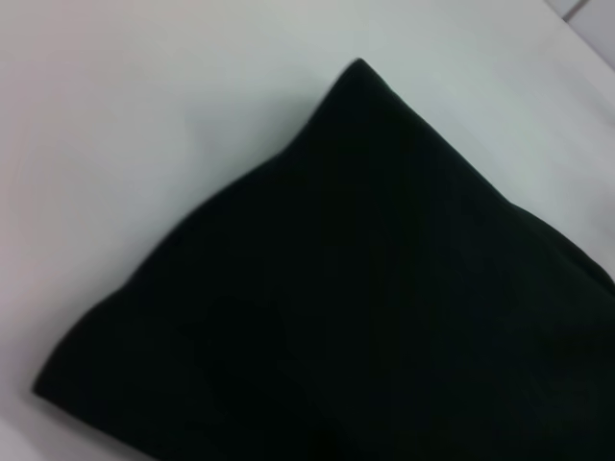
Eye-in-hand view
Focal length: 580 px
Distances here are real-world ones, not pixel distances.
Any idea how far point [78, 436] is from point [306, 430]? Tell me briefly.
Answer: The straight-line distance between point [78, 436] and point [306, 430] is 7.5cm.
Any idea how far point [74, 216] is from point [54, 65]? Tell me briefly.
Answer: The straight-line distance between point [74, 216] and point [54, 65] is 7.6cm.
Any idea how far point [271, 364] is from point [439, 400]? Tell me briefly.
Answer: The straight-line distance between point [271, 364] and point [439, 400] is 7.5cm.
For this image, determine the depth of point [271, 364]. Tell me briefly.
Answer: Measured from the camera, point [271, 364] is 20.9cm away.
